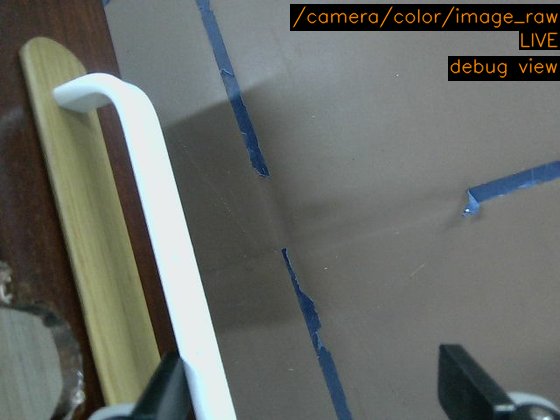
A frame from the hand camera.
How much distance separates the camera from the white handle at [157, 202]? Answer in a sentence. The white handle at [157, 202] has a depth from the camera of 13.8 centimetres.
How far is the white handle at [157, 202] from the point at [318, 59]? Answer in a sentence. The point at [318, 59] lies at a distance from the white handle at [157, 202] of about 17.9 centimetres.
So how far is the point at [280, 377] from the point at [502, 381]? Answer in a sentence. The Euclidean distance from the point at [280, 377] to the point at [502, 381] measures 14.4 centimetres.
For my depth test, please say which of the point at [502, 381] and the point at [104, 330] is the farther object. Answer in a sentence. Comparing how far the point at [502, 381] and the point at [104, 330] are from the camera, the farther is the point at [502, 381].
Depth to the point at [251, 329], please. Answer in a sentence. Relative to the camera, the point at [251, 329] sits at a depth of 29.6 centimetres.
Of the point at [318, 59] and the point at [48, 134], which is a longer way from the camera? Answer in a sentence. Comparing the point at [48, 134] and the point at [318, 59], the more distant object is the point at [318, 59].
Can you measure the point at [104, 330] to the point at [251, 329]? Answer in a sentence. Going straight from the point at [104, 330] to the point at [251, 329] covers 15.9 centimetres.
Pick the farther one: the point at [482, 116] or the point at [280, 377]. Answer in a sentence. Between the point at [482, 116] and the point at [280, 377], the more distant from the lens is the point at [280, 377].
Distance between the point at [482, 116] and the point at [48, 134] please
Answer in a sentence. The point at [482, 116] and the point at [48, 134] sit about 22.8 centimetres from each other.
